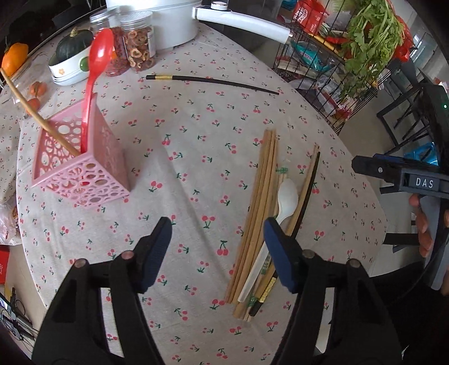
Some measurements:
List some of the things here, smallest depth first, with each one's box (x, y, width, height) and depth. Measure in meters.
- black chopstick: [249, 151, 71, 166], 0.146 m
- wooden chopstick: [254, 145, 66, 158], 0.154 m
- white plastic spoon: [238, 178, 60, 124], 0.191 m
- wooden chopstick: [243, 173, 43, 147], 0.199 m
- black wire rack: [273, 1, 117, 133], 0.321 m

